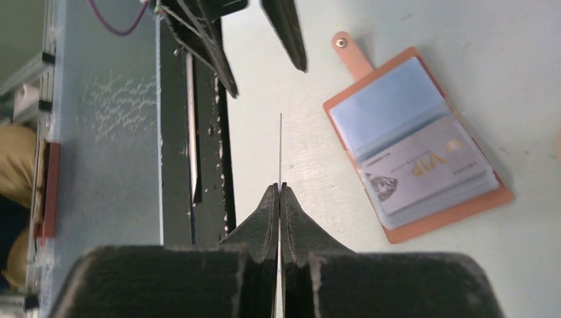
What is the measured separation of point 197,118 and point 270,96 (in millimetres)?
128

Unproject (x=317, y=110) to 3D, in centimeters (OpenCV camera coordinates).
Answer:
(3.9, -5.5, 32.3)

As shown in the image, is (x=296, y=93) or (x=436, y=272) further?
(x=296, y=93)

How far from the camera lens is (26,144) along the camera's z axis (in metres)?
0.671

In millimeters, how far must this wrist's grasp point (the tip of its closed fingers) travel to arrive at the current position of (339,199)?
162

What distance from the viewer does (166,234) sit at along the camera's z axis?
413 mm

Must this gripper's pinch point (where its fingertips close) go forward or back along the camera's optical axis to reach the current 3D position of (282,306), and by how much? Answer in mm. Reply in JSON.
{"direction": "back", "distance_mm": 87}

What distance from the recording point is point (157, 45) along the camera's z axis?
0.486 m

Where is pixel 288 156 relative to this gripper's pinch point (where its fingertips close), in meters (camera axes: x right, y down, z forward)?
(0.008, -0.020, 0.185)

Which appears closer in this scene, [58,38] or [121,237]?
[121,237]

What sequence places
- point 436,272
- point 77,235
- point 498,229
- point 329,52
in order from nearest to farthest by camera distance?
1. point 436,272
2. point 498,229
3. point 329,52
4. point 77,235

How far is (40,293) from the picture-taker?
0.575 meters

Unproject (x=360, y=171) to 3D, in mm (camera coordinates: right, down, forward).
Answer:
(75, 12, 276)

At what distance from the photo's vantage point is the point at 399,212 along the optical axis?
0.810 ft

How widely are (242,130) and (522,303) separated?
1.050 feet

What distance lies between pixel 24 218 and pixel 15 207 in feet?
0.150

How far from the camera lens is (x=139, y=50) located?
0.511m

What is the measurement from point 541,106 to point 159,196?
45.6 cm

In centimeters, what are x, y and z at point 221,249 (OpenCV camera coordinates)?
(-0.7, 1.1, 3.4)

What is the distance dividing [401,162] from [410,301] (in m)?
0.244

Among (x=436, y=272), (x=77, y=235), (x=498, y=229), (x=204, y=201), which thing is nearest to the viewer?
(x=436, y=272)

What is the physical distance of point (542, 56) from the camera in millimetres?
228

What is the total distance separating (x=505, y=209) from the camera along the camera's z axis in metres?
0.227

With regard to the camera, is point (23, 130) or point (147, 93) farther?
point (23, 130)

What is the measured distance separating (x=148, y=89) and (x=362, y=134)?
1.236ft

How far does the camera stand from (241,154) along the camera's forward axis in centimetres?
37.0

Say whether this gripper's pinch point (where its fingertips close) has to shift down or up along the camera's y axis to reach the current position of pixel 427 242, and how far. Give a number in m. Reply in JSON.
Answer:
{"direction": "down", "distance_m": 0.057}
